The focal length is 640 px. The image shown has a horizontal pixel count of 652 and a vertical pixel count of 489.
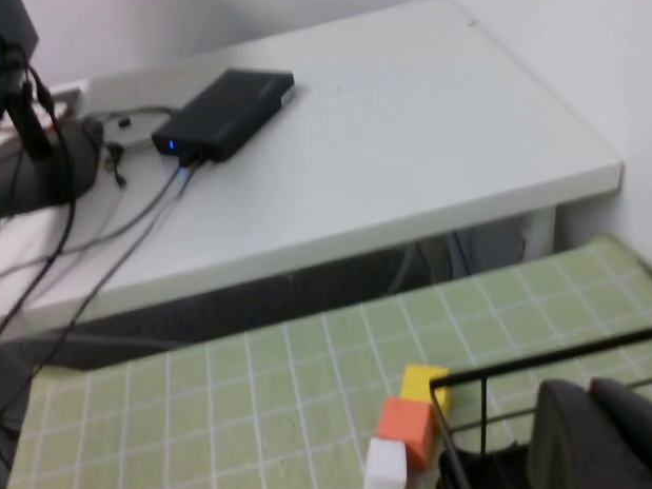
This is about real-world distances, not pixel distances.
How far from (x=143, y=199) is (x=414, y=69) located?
1.400 feet

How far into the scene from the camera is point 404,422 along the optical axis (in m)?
0.487

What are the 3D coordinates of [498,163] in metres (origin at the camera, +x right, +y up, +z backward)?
(0.192, 0.090, -0.715)

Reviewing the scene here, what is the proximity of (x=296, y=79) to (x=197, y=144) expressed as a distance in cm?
23.6

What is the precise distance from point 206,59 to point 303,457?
0.788m

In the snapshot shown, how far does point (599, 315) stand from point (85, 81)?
3.030 ft

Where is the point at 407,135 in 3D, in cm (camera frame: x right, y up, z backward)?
(10.0, 13.5, -79.4)

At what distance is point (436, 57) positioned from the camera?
3.105 ft

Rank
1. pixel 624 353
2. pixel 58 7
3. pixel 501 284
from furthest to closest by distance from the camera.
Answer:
pixel 58 7 > pixel 501 284 > pixel 624 353

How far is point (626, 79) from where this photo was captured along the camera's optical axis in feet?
2.088

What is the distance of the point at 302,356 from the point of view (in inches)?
23.82

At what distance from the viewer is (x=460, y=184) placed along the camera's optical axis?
69.7 cm

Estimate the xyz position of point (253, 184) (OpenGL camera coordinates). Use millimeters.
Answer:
(-88, 72, -771)

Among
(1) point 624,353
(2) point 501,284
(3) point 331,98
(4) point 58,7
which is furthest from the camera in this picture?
(4) point 58,7

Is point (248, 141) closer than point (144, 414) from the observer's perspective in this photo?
No

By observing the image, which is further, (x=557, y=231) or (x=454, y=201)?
(x=557, y=231)

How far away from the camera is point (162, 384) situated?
1.991 feet

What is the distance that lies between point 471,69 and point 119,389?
62.1 cm

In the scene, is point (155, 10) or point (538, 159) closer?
point (538, 159)

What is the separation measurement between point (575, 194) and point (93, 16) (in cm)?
99.5

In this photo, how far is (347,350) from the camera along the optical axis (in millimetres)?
601

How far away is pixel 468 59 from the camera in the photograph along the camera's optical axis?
921mm

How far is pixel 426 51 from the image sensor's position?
97.0 centimetres
